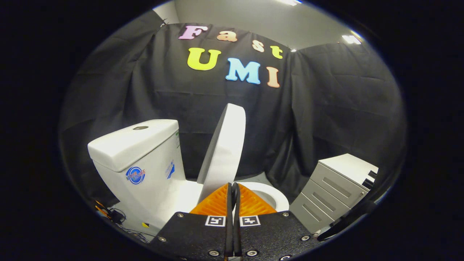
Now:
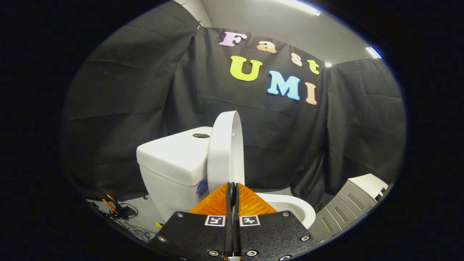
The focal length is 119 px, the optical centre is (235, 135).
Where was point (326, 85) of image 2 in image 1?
[289, 69]
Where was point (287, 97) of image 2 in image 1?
[246, 82]
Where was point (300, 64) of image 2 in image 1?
[262, 50]
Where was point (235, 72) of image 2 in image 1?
[193, 63]
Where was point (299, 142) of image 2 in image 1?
[264, 126]
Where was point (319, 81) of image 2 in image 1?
[282, 65]
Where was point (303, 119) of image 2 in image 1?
[265, 102]
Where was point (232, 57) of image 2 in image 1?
[190, 49]
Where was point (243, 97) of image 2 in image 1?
[200, 87]
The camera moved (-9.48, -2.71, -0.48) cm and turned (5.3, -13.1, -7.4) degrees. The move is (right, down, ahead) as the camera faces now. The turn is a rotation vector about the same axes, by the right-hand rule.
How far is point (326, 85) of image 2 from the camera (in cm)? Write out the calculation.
Match in image 1: (289, 69)
Lens distortion: too large to triangulate
Depth ≈ 108.9 cm
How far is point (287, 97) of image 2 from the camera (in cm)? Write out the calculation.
Match in image 1: (246, 82)
Lens distortion: too large to triangulate
Depth ≈ 103.9 cm
